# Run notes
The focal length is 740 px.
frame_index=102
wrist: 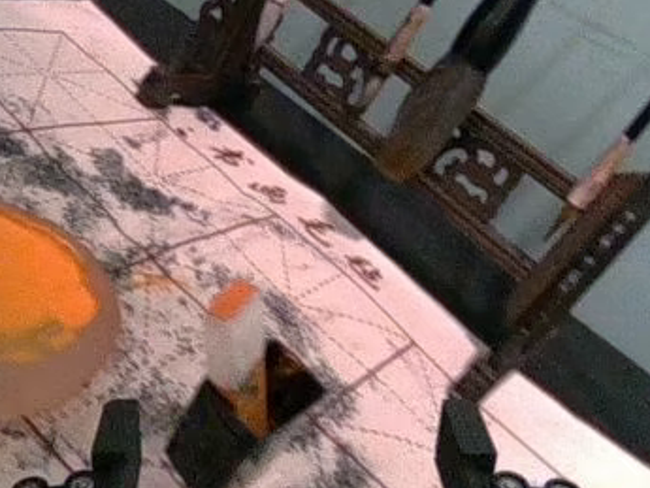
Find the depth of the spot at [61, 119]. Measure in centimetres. 38.2 cm
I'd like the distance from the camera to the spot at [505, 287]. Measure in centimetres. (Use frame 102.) 49.0 cm
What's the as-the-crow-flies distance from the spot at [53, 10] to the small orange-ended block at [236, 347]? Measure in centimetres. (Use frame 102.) 36.7 cm
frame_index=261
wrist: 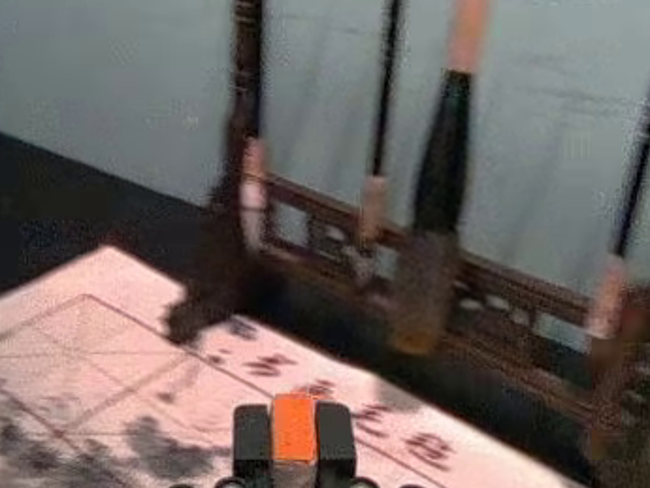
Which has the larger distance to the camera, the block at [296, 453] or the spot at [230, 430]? The spot at [230, 430]
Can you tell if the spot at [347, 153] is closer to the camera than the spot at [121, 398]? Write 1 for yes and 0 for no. 0
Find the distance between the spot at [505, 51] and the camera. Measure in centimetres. 45.5 cm
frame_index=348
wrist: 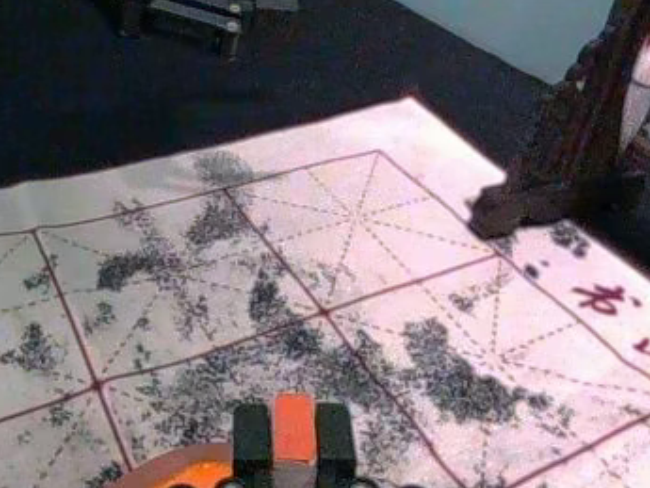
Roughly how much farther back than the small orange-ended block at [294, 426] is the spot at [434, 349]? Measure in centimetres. 15.7 cm
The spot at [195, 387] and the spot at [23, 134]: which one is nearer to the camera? The spot at [195, 387]
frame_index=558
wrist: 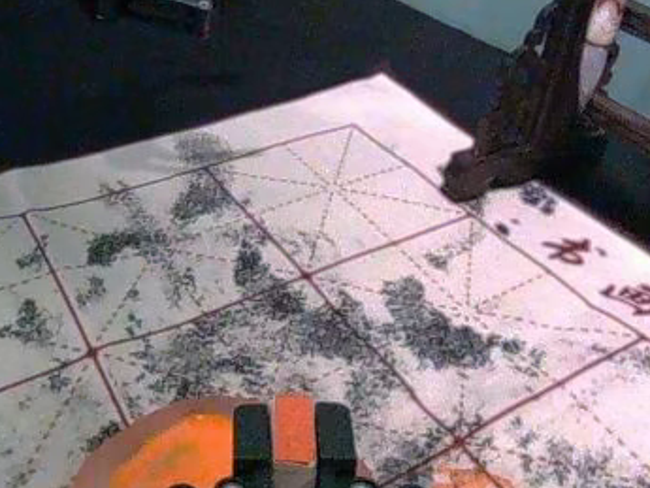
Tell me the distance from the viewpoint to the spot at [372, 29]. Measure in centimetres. 55.5 cm
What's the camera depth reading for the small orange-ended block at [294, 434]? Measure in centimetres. 15.1 cm
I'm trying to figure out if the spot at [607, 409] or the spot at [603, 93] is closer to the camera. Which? The spot at [607, 409]
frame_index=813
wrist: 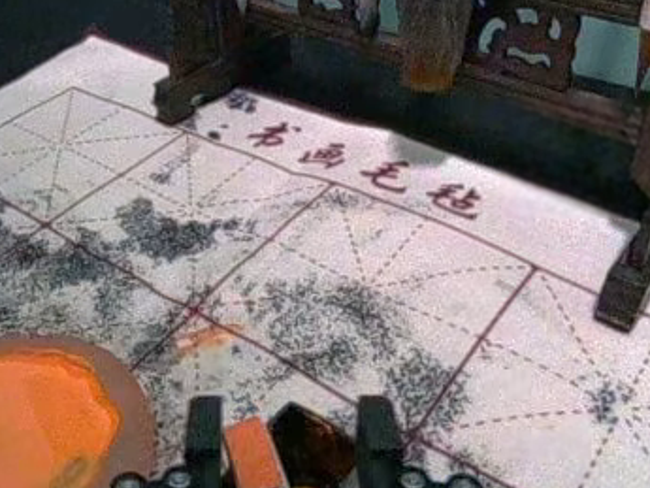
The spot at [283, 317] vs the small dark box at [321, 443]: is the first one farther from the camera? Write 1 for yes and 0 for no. 1
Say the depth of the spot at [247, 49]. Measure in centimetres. 42.7 cm
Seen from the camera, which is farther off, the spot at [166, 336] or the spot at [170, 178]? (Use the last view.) The spot at [170, 178]
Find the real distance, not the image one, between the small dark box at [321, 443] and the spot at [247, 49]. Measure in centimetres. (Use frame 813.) 27.8 cm
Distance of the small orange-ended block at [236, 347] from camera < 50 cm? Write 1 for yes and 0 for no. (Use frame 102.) 1
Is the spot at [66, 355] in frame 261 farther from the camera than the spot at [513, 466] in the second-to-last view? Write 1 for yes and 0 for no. 1
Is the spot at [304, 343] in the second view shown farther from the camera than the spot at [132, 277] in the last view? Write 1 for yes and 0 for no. 1
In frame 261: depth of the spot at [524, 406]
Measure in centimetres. 43.6 cm
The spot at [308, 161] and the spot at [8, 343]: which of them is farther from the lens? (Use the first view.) The spot at [308, 161]
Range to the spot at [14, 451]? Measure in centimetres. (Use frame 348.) 24.8 cm
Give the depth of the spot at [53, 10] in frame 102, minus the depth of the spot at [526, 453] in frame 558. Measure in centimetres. 21.6 cm
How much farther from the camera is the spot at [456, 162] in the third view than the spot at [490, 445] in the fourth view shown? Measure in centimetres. 15.3 cm
